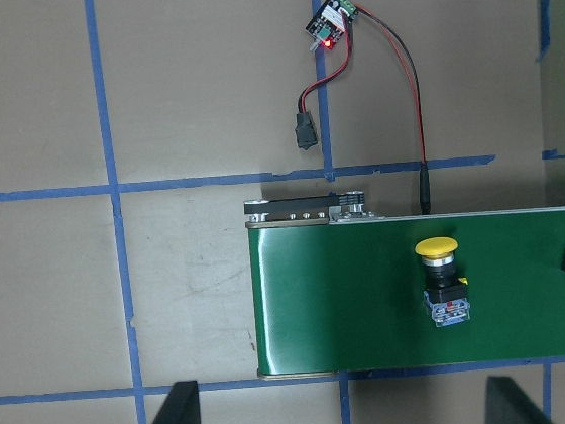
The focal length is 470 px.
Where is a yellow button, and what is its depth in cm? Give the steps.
Location: (433, 248)
Endpoints: (415, 247), (456, 247)
Apparent span = 456 − 415 = 41 px
Physical span ≈ 3.8 cm
Depth = focal length × physical span ÷ apparent span = 470 × 3.8 ÷ 41 = 43.6 cm
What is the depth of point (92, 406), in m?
0.552
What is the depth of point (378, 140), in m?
0.515
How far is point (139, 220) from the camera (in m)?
0.524
